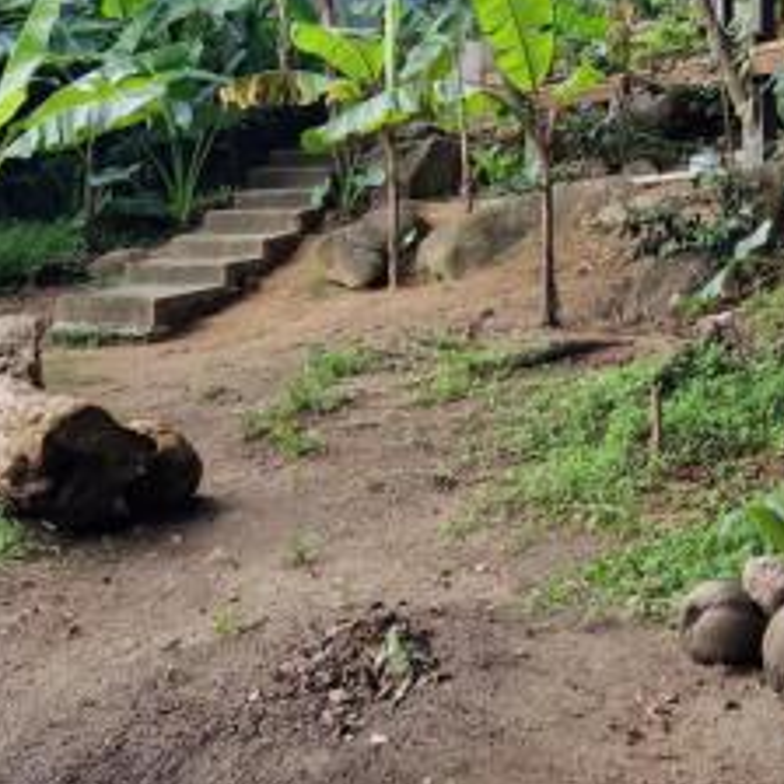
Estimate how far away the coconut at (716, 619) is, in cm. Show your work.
Edges: (721, 578), (721, 668)
True size: about 22.0 cm
Apparent size = 668 - 578 = 90 px
Focal length: about 1160 px
Distance = focal length * true size / apparent size = 1160 * 22.0 / 90 = 283.6 cm
